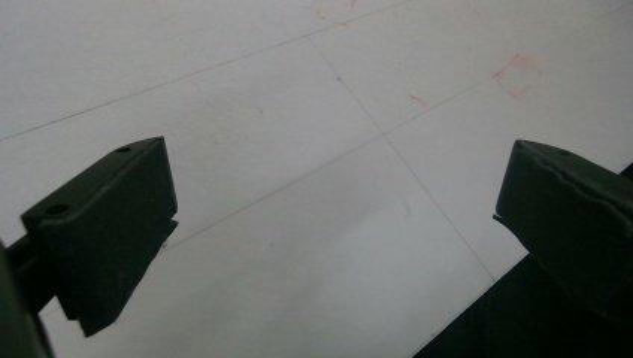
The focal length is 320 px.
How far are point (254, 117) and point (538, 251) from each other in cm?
15.8

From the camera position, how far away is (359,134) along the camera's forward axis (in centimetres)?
20.3

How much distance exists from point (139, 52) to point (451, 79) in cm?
21.2

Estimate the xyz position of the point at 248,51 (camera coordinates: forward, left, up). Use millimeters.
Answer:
(213, 44, 84)

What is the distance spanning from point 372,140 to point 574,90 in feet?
0.614

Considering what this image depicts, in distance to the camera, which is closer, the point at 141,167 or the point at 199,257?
the point at 141,167

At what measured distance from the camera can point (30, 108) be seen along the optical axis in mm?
170

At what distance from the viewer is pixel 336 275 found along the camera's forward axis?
0.539 feet

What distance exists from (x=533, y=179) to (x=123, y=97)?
0.199 meters

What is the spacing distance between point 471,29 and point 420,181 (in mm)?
156

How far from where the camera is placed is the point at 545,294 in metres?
0.181

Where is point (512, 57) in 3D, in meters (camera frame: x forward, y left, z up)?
(0.260, -0.160, 0.098)

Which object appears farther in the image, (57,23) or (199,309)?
(57,23)

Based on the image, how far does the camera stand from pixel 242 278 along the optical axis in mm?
155

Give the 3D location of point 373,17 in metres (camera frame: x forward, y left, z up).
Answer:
(0.249, -0.046, 0.125)

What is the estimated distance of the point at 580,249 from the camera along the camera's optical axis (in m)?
0.062

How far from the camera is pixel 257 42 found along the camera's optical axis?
0.218 meters

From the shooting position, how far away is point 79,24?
0.198 metres

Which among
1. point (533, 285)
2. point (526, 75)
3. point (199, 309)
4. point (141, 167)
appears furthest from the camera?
point (526, 75)

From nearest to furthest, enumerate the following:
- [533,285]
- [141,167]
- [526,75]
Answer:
[141,167]
[533,285]
[526,75]

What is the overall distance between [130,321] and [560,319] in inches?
8.62

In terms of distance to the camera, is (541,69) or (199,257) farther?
(541,69)

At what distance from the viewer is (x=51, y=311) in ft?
0.442
